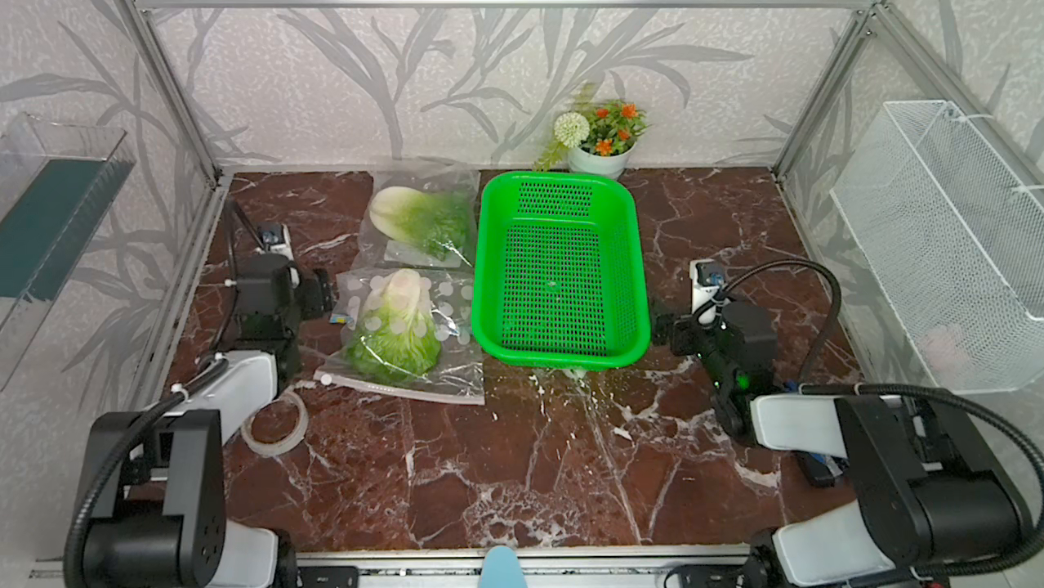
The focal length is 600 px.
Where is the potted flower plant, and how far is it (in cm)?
(594, 140), 110.5 cm
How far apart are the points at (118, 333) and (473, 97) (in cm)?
72.8
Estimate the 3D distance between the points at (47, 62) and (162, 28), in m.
0.238
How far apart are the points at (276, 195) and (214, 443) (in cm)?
78.9
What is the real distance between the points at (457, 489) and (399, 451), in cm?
10.1
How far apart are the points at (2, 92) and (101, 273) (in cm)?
31.2
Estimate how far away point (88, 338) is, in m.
0.898
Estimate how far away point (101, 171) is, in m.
0.726
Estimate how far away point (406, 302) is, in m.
0.936
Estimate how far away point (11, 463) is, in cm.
75.0
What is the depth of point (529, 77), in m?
1.112
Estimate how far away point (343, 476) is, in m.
0.849
